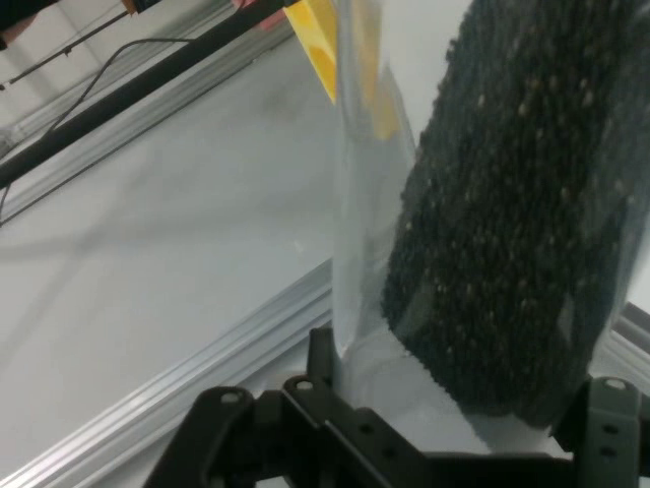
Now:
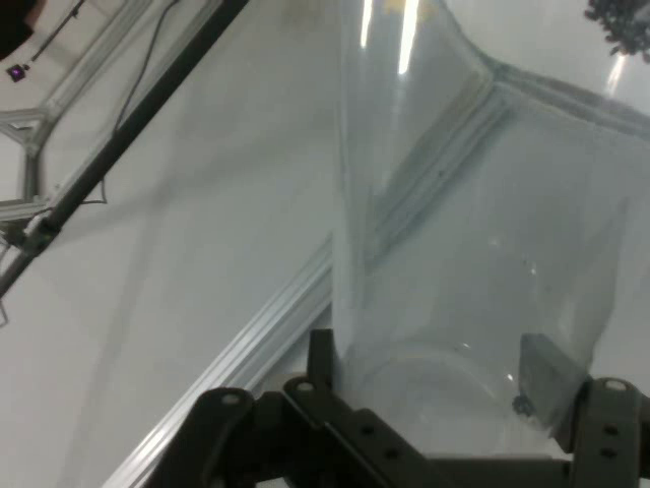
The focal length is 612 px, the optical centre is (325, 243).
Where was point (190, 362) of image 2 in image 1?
[51, 428]
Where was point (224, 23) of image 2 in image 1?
[173, 72]
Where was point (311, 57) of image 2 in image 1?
[277, 145]
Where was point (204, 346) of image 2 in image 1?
[72, 413]
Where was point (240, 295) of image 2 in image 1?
[129, 365]
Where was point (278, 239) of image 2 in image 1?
[189, 315]
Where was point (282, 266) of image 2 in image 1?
[184, 345]
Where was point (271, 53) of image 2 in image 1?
[241, 133]
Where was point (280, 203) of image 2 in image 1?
[203, 278]
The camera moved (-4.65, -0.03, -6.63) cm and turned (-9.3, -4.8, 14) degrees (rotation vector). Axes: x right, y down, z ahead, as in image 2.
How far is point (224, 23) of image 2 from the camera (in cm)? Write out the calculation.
In image 1: (173, 72)
Lens distortion: small
Corrected for the turn = (173, 72) rotated by (9.3, 4.8, -14) degrees = (169, 3)
Parallax in x = 169 - 224 = -55 px
Pixels from centre = 169 - 325 = -156 px
Depth = (focal length * move right - pixels from centre * move ahead) / parallax = (612 * (-4.65) - (-156) * (-6.63)) / (-55) = (-2845.8 - 1034.28) / (-55) = -3880.08 / (-55) = 70.5 cm
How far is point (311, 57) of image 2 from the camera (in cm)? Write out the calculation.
In image 1: (277, 145)
Lens distortion: small
Corrected for the turn = (277, 145) rotated by (9.3, 4.8, -14) degrees = (292, 50)
Parallax in x = 292 - 311 = -19 px
Pixels from centre = 292 - 325 = -33 px
Depth = (focal length * move right - pixels from centre * move ahead) / parallax = (612 * (-4.65) - (-33) * (-6.63)) / (-19) = (-2845.8 - 218.79) / (-19) = -3064.59 / (-19) = 161.3 cm
